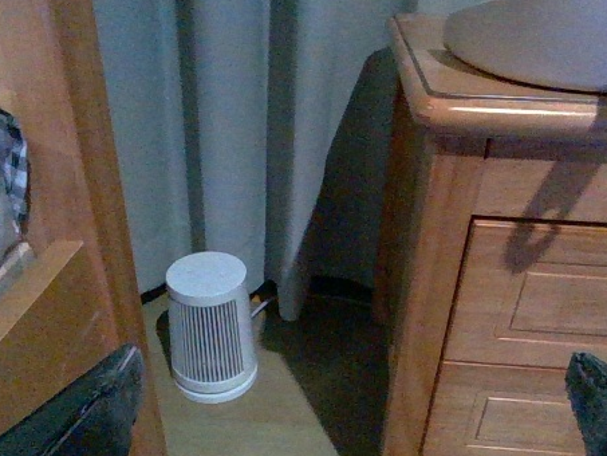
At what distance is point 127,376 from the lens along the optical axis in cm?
9.4

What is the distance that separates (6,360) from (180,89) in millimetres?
572

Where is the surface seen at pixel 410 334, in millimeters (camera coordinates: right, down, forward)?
(95, 95, 470)

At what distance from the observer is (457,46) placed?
0.449 m

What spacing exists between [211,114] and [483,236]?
18.58 inches

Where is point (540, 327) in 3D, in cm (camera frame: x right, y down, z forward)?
(20.3, 8.6, 45.2)

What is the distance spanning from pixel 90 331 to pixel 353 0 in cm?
53.9

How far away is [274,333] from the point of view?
90.1cm

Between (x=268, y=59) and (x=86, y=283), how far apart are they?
0.488 meters

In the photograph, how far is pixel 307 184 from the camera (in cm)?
78.3

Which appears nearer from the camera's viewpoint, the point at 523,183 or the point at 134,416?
the point at 134,416

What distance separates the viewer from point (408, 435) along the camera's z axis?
548 mm

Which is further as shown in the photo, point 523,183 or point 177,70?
point 177,70

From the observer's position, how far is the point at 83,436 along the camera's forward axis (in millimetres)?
78

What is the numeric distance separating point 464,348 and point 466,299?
0.182 ft

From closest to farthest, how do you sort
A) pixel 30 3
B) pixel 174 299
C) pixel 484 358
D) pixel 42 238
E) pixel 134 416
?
pixel 134 416, pixel 30 3, pixel 42 238, pixel 484 358, pixel 174 299

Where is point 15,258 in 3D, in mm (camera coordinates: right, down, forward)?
(-187, 20, 345)

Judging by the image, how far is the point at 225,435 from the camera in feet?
2.368

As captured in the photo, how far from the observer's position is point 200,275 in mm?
748

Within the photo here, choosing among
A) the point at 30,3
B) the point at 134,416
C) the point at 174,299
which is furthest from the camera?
the point at 174,299

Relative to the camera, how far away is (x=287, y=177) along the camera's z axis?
0.804 metres

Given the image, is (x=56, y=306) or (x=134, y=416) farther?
(x=56, y=306)

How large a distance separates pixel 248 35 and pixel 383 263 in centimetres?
40.2
